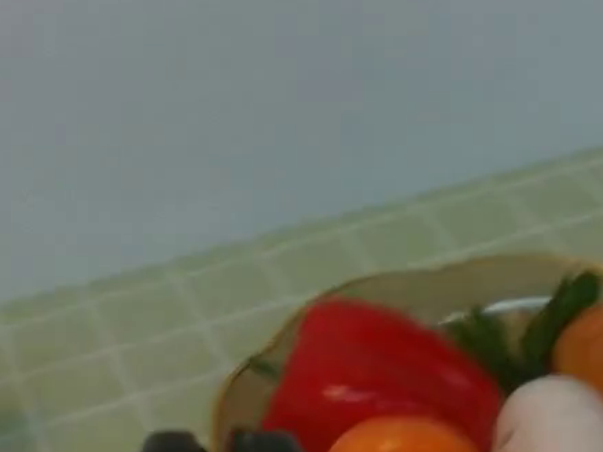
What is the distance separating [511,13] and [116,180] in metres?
0.217

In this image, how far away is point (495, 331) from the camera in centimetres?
53.8

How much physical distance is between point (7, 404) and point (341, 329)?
175 mm

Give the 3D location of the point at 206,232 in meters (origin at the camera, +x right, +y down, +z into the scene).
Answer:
(-0.049, 0.004, 0.642)

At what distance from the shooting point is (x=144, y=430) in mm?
536

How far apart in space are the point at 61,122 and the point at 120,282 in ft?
0.322

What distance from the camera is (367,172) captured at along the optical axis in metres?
0.661

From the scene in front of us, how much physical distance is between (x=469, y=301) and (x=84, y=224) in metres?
0.191

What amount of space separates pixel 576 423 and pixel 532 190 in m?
0.267

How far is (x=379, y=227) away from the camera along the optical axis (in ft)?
2.189

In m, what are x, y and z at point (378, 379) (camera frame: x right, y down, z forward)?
(0.028, 0.056, 0.452)

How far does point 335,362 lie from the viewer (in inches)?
17.95

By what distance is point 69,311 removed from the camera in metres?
0.609

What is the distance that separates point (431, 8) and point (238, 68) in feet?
0.337

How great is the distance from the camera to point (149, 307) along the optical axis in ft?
2.008

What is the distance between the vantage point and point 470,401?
1.522 feet

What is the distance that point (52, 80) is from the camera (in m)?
0.555

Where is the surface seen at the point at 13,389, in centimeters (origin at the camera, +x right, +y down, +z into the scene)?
(-13.2, 7.5, 56.0)
